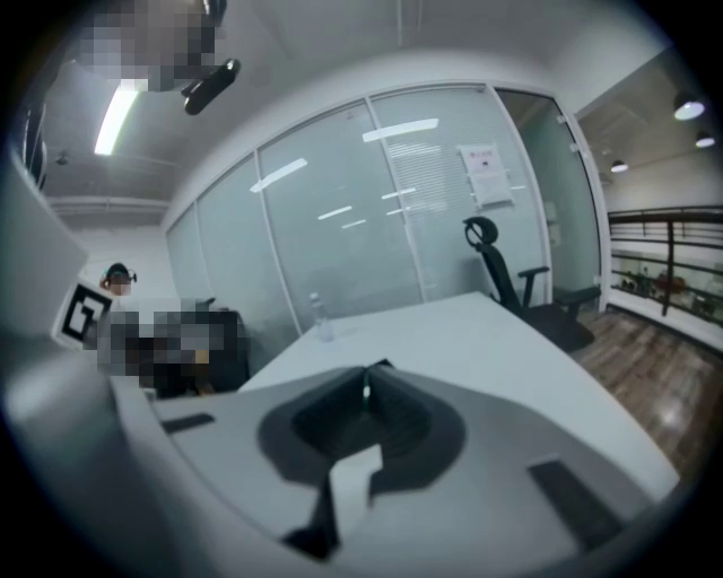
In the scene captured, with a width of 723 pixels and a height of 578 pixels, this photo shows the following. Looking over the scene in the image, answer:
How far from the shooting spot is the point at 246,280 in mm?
1485

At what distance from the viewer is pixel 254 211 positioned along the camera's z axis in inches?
52.33

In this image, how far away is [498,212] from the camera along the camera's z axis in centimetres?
98.4

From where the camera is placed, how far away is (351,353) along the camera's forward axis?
60.9cm

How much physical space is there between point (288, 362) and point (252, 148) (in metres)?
1.925

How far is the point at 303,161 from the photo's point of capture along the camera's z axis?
1.167m

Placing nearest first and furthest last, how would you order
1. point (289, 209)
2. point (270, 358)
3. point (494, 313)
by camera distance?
point (494, 313), point (289, 209), point (270, 358)

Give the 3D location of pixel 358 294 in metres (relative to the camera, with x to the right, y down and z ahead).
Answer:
(-0.061, 0.069, 1.284)

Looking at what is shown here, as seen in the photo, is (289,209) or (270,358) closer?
(289,209)

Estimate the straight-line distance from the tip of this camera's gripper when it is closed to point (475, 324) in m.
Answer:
0.602

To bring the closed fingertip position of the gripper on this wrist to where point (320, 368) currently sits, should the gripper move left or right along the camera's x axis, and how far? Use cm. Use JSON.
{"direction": "left", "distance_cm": 15.7}

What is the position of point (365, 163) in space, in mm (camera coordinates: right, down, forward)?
(-9, -894, 1090)

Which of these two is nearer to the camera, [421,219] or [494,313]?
[494,313]

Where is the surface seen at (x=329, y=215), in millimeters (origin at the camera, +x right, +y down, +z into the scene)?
(-282, -529, 1213)

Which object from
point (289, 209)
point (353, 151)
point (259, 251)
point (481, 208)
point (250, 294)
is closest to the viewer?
point (481, 208)

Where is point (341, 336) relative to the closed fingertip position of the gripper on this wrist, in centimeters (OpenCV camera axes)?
(-11.1, 19.2, 67.0)

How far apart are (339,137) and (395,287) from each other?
1.262 metres

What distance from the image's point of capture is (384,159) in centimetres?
106.1

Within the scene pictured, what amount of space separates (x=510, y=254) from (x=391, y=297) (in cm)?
94.8

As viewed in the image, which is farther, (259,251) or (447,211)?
(259,251)

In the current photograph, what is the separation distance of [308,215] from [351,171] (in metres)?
0.469

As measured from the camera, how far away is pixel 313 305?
2.429 feet

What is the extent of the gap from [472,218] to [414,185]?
1.712 ft

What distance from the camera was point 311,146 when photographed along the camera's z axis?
44.47 inches

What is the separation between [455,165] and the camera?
38.52 inches

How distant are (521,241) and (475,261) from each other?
420mm

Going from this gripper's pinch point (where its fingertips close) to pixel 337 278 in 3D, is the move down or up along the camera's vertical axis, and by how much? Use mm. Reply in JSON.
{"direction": "up", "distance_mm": 105}
